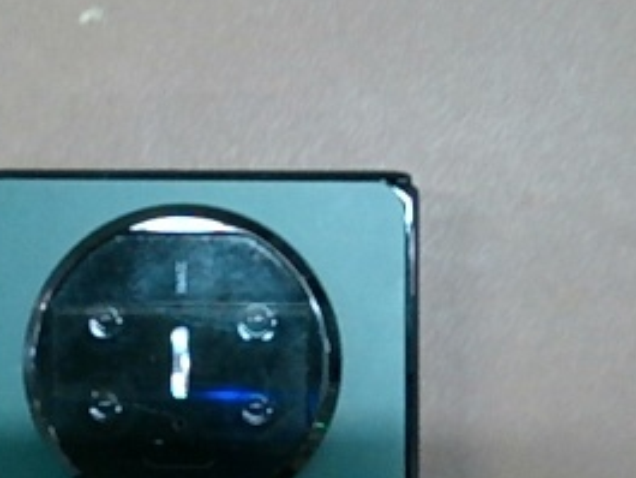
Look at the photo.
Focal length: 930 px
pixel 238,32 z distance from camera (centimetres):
16
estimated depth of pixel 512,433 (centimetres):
15
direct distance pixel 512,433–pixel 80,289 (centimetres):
7
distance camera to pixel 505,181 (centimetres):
16
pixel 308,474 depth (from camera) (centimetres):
13
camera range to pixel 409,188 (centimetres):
14
